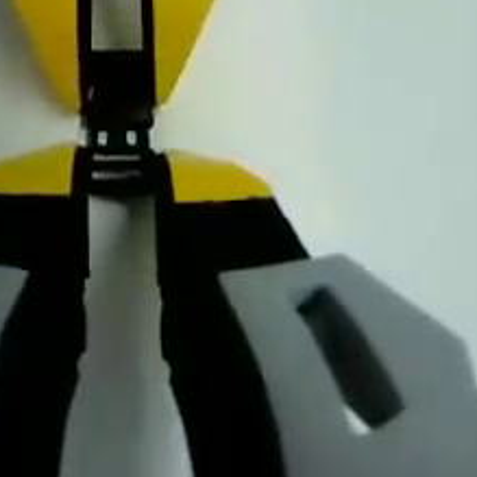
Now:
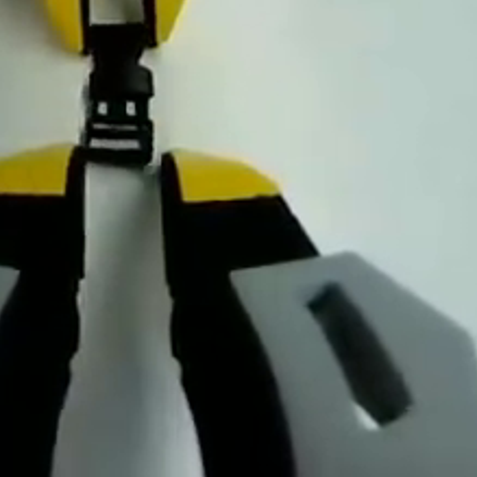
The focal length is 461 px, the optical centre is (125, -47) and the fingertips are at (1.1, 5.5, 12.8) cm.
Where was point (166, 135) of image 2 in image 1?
[164, 144]
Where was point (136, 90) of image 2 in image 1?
[136, 119]
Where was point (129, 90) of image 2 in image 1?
[130, 120]
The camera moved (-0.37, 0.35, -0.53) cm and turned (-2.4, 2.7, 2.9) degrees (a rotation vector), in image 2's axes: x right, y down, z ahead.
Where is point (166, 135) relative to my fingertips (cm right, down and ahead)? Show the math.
Same point in image 1: (164, 144)
Lens distortion: too large to triangulate
Depth by eye: about 13.9 cm
Right of the camera: about 1.3 cm
Down from the camera: about 5.9 cm
Offset = (right, down, depth) - fingertips = (1.3, 5.9, 13.9) - (1.1, 5.5, 12.8) = (0.2, 0.4, 1.1) cm
Between the fingers? maybe
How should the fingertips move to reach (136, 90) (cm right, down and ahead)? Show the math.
Same point in image 1: (136, 119)
Lens distortion: too large to triangulate
Depth by eye: about 13.9 cm
Right of the camera: about 0.3 cm
Down from the camera: about 4.3 cm
Offset = (right, down, depth) - fingertips = (0.3, 4.3, 13.9) - (1.1, 5.5, 12.8) = (-0.8, -1.2, 1.1) cm
Between the fingers? maybe
